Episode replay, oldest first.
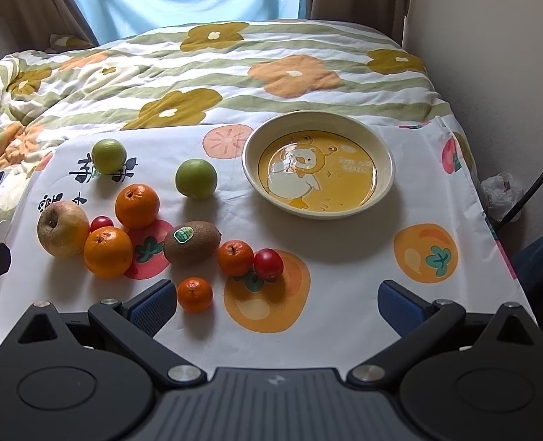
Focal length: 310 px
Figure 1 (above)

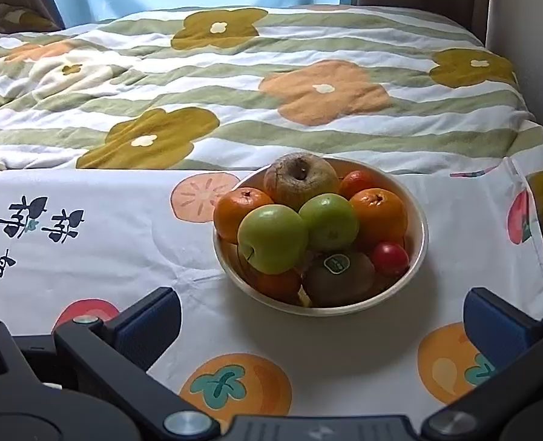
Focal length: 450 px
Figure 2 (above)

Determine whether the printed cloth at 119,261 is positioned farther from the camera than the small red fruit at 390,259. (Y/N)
Y

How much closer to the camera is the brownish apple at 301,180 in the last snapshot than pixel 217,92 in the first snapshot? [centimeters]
43.3

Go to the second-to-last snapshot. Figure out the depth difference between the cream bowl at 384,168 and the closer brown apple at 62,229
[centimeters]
8.8

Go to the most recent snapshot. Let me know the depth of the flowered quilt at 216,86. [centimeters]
102.8

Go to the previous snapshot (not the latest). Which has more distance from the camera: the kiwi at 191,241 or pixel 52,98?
pixel 52,98

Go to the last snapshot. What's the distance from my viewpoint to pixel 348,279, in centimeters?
36.9

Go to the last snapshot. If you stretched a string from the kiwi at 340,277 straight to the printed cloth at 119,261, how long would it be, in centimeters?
22.7

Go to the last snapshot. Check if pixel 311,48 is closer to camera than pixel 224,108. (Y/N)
N

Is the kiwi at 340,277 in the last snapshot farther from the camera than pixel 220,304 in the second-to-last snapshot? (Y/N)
Y

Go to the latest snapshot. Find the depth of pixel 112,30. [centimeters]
129.9

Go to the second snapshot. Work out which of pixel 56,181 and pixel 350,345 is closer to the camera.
pixel 350,345

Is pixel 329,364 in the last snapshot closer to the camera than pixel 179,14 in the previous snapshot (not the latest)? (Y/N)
Y

